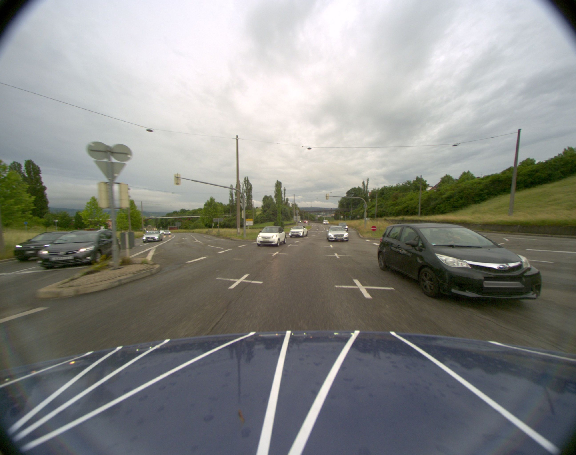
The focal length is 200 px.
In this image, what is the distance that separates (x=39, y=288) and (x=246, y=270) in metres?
6.11

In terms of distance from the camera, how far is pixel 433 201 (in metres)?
48.5

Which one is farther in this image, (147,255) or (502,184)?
(502,184)

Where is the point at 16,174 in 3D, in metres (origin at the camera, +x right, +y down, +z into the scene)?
(-24.16, -4.94, 17.94)

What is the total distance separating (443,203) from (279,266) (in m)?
51.1

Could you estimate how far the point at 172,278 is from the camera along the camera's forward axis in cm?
676

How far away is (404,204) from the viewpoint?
6103cm

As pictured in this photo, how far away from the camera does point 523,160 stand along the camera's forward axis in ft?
179

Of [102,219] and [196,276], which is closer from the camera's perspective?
[196,276]

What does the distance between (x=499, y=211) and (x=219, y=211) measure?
62.0 metres

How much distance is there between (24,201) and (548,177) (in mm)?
65921

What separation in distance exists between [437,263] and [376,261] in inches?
115

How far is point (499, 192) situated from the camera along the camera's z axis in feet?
121

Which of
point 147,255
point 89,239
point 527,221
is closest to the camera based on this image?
point 89,239

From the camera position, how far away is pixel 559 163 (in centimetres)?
3200

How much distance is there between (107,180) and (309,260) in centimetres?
823

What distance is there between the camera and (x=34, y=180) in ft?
243

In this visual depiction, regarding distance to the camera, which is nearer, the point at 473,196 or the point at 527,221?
the point at 527,221

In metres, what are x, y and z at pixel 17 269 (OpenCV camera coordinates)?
(-12.92, 1.89, 9.62)

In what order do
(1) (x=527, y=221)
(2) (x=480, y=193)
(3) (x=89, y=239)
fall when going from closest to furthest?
1. (3) (x=89, y=239)
2. (1) (x=527, y=221)
3. (2) (x=480, y=193)

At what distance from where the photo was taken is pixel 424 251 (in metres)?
4.93

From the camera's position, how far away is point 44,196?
2928 inches

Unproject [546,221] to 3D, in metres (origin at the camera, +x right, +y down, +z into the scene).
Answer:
(24.36, -0.81, 19.16)
